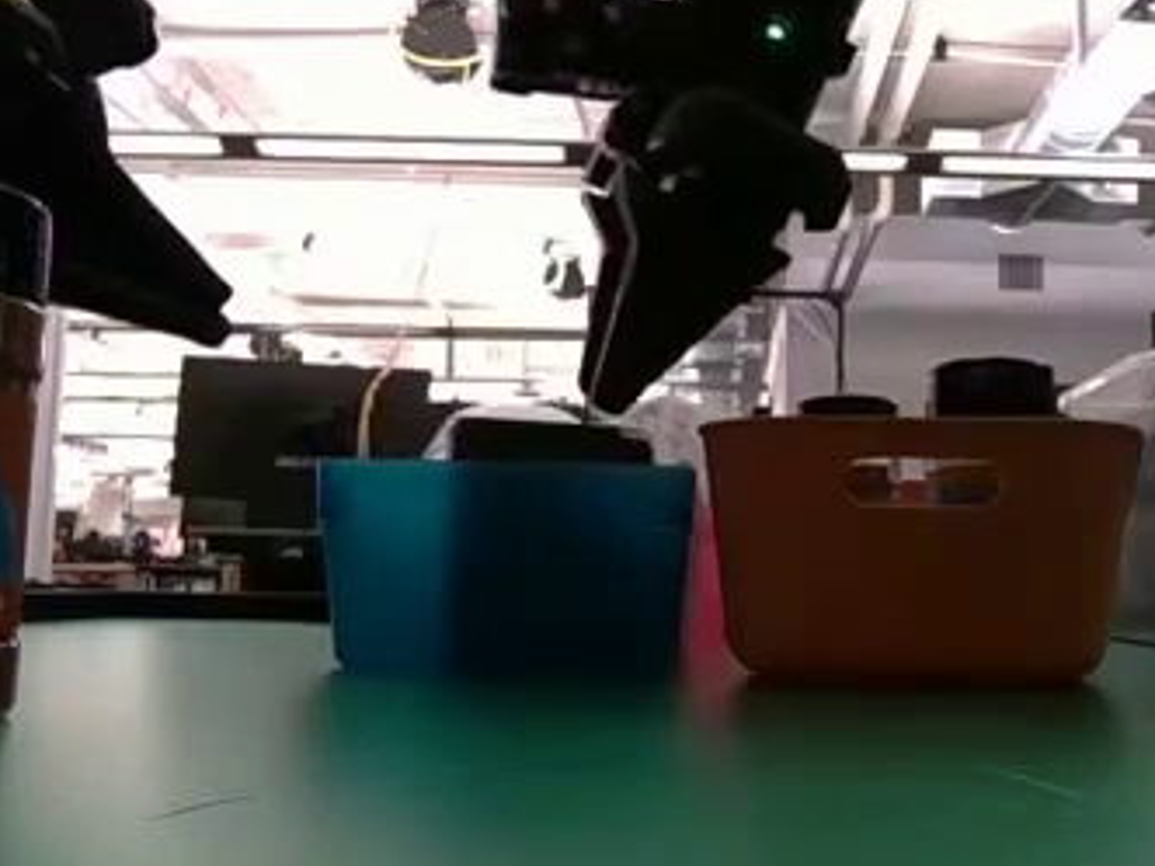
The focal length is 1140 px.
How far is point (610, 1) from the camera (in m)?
0.345
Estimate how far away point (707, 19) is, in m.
0.372
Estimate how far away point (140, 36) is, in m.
0.434
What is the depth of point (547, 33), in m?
0.340
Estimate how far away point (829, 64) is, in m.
0.383
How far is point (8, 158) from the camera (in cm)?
34.5
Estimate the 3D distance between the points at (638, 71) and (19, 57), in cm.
17.8
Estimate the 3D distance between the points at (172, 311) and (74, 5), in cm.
11.2
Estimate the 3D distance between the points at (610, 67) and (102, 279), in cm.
22.6
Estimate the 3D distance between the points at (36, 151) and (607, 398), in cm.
19.1
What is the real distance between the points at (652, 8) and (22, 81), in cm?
19.5
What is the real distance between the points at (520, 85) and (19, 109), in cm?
15.5
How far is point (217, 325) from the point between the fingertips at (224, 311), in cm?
2.9
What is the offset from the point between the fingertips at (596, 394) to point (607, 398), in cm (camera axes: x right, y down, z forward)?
0.7, 0.3, -2.9
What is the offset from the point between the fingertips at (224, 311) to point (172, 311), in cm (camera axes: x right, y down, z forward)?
-2.9, -0.3, 1.9
